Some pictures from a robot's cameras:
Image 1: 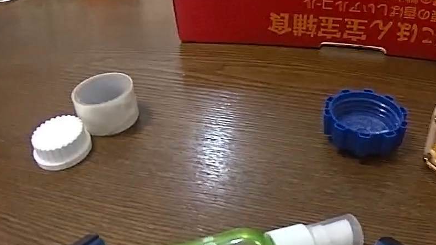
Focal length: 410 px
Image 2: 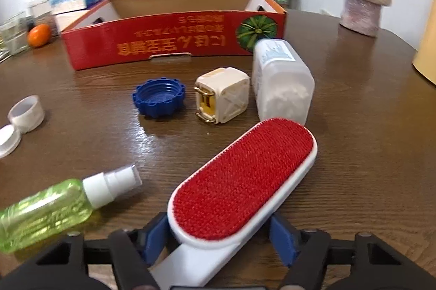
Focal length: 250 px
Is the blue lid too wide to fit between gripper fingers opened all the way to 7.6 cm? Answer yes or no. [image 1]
No
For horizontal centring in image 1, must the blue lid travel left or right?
Left
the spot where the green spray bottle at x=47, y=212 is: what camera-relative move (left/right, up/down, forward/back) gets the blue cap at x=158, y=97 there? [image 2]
Left by 5.8 cm; down by 10.3 cm; back by 11.0 cm
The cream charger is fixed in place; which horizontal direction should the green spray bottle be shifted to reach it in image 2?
Right
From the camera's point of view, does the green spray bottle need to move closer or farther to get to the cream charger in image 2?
Farther
